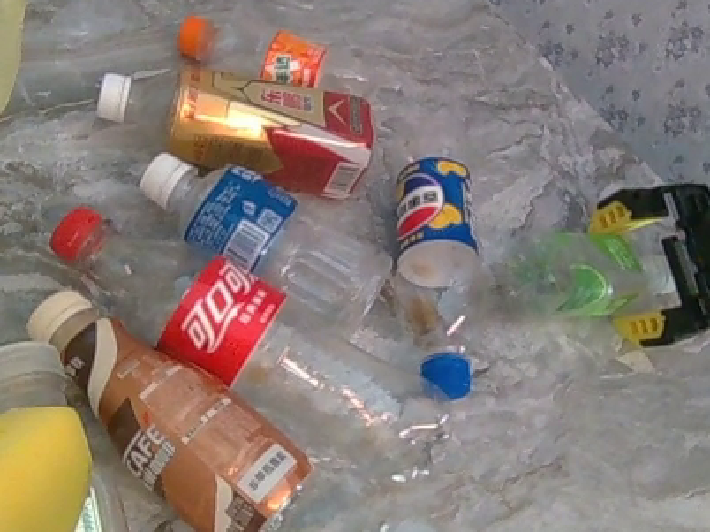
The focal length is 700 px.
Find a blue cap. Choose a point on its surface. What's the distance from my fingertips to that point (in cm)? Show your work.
Where the fingertips would meet: at (424, 447), depth: about 9.3 cm
Blue cap: at (447, 372), depth: about 42.2 cm
Ahead = object depth - fingertip depth = 42.2 - 9.3 = 32.9 cm
Right of the fingertips: about 1.9 cm
Down from the fingertips: about 7.8 cm
Total distance = sqrt(ahead^2 + right^2 + down^2) = sqrt(32.9^2 + 1.9^2 + 7.8^2) = 33.9 cm
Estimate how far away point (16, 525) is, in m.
0.08
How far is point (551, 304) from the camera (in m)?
0.54
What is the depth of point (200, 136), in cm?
45.1
